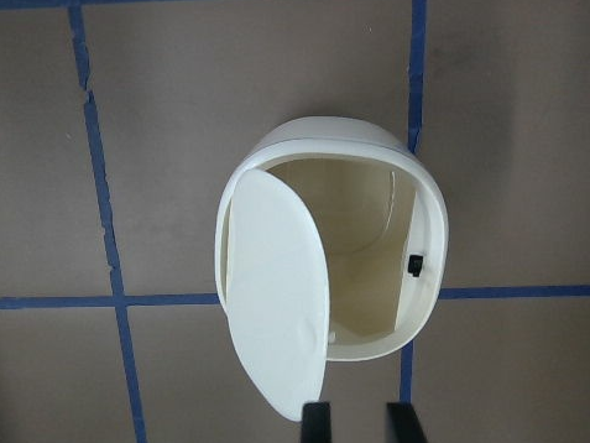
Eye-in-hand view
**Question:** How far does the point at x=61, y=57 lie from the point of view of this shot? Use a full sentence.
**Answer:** As far as I can tell, the point at x=61, y=57 is 42.3 centimetres from the camera.

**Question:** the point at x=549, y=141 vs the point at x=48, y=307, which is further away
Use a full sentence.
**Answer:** When the point at x=549, y=141 and the point at x=48, y=307 are compared by camera distance, the farther is the point at x=48, y=307.

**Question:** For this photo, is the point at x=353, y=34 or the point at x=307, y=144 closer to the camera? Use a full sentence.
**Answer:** Checking the point at x=353, y=34 against the point at x=307, y=144, the one with less depth is the point at x=307, y=144.

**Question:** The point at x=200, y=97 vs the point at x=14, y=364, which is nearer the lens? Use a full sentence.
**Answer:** Of the point at x=200, y=97 and the point at x=14, y=364, the shallower in depth is the point at x=200, y=97.

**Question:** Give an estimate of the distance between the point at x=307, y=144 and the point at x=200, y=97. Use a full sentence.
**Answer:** The real-world distance between the point at x=307, y=144 and the point at x=200, y=97 is approximately 15.2 centimetres.

